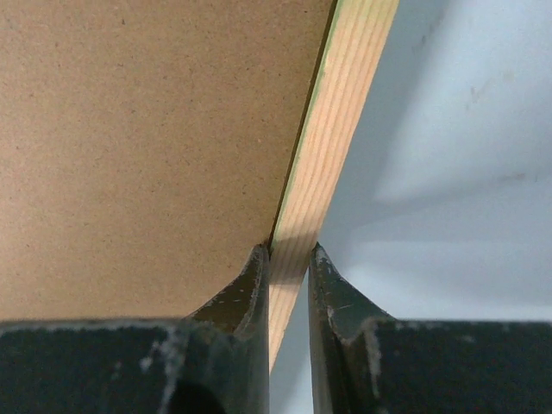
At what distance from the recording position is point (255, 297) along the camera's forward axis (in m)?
0.091

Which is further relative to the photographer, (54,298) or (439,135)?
(54,298)

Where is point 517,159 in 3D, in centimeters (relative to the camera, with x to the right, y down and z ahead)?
(9.2, -1.8, 13.5)

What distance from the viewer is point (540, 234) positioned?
151 millimetres

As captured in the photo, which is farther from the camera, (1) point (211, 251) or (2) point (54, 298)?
(2) point (54, 298)

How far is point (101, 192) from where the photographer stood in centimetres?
14.2

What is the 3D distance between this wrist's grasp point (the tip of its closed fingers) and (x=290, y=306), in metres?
0.024

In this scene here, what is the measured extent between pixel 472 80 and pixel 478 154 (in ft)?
0.093

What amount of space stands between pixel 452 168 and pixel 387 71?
0.153 feet

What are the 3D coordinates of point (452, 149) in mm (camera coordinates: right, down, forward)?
(67, -22, 135)

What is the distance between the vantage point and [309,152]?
12.3 centimetres

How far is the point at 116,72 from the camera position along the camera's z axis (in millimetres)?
118

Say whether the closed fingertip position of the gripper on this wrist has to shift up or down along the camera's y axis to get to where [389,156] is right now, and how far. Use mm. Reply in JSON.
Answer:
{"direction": "up", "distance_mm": 38}

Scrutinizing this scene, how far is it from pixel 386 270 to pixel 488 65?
0.299ft

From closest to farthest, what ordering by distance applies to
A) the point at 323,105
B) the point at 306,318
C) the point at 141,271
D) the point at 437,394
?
1. the point at 437,394
2. the point at 323,105
3. the point at 141,271
4. the point at 306,318

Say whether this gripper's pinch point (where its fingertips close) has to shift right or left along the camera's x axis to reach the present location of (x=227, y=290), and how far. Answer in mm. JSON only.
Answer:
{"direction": "left", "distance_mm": 19}

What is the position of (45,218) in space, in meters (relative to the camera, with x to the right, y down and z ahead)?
(-0.091, 0.005, 0.149)

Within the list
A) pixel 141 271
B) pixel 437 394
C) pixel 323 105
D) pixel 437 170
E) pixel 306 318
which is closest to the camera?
pixel 437 394

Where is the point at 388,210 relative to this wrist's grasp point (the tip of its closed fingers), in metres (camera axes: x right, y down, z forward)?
(0.040, -0.017, 0.001)

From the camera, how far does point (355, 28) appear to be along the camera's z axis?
0.102m

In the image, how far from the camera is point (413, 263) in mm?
162

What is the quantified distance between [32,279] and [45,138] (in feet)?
0.239

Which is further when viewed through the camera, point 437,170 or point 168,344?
point 437,170

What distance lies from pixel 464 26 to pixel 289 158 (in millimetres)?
71

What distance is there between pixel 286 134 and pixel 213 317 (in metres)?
0.071

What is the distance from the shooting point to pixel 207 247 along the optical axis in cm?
15.2

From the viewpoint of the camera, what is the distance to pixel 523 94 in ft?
0.405
